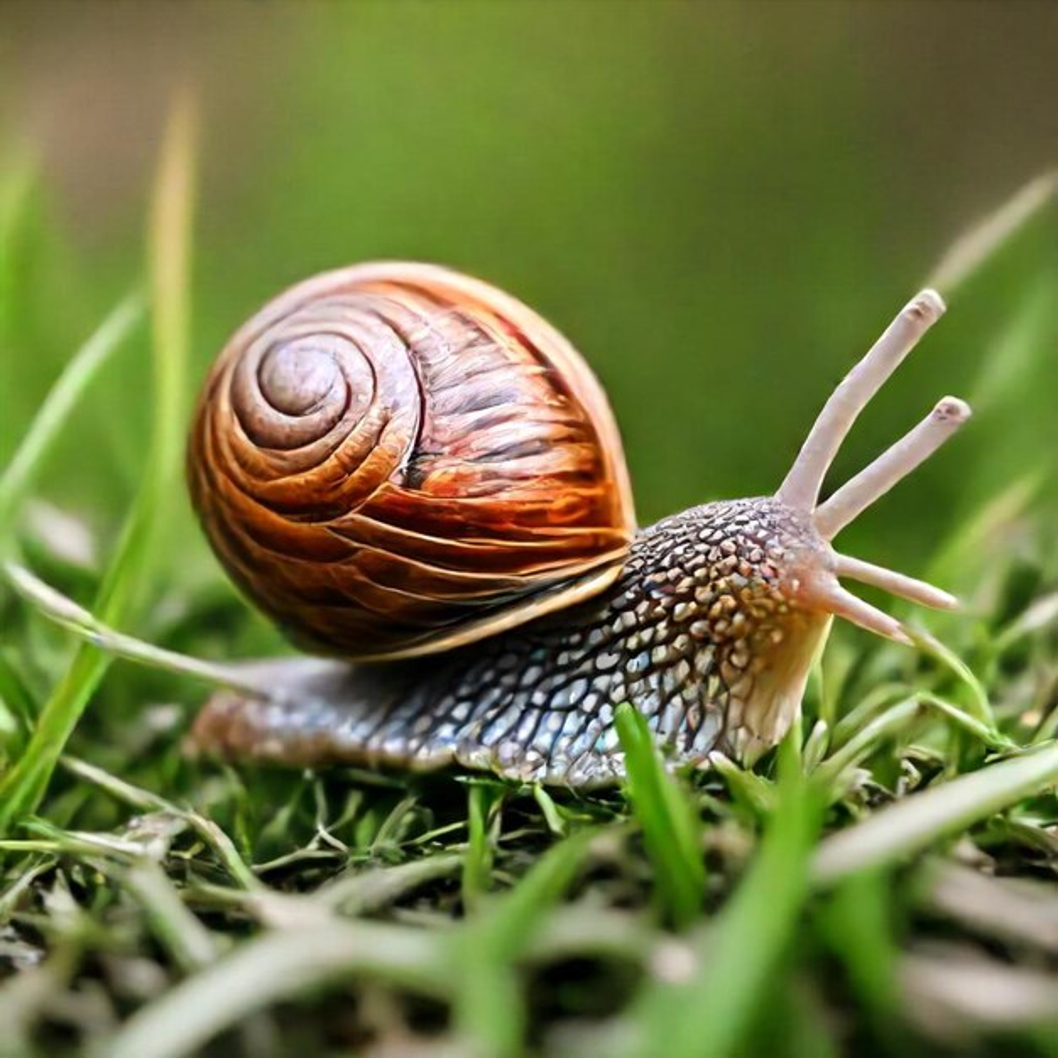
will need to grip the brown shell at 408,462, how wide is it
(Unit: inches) Approximately 1 inch
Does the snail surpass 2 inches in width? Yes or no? No
